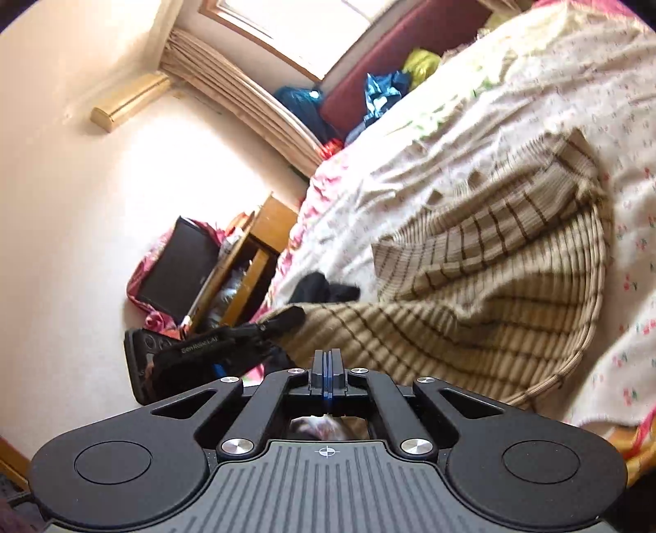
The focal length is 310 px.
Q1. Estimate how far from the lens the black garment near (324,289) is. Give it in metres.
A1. 0.56

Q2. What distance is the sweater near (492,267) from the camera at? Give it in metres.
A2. 0.33

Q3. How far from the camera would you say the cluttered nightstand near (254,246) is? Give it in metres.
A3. 1.73

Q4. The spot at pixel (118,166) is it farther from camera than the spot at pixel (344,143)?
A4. No

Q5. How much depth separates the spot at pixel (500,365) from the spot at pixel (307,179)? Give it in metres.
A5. 2.55

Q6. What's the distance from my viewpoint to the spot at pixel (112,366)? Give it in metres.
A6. 1.41

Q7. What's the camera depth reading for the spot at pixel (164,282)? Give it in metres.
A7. 1.68

